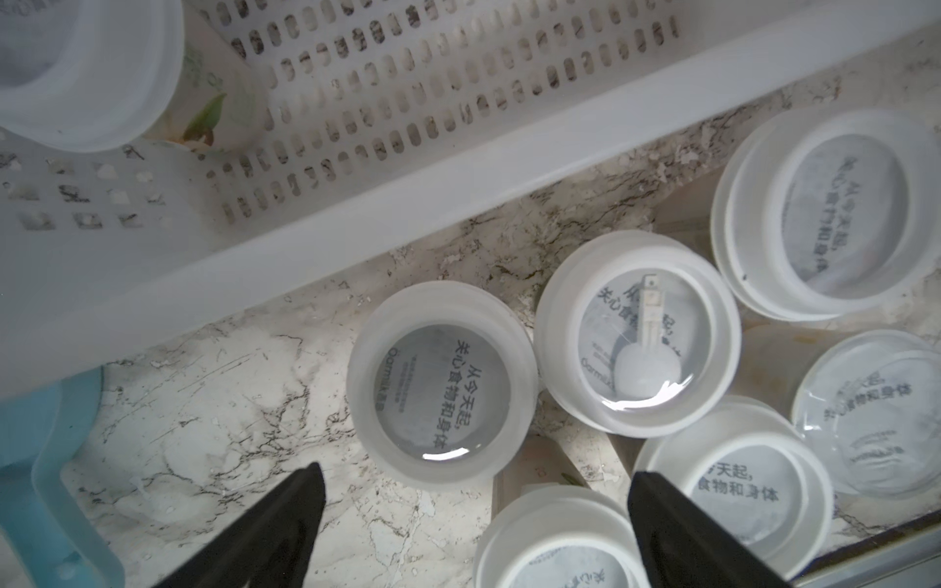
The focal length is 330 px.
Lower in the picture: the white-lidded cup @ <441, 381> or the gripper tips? the gripper tips
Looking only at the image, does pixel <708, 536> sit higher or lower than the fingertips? lower
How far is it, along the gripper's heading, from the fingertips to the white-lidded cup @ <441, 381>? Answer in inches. 1.0
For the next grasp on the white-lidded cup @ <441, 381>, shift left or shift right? left
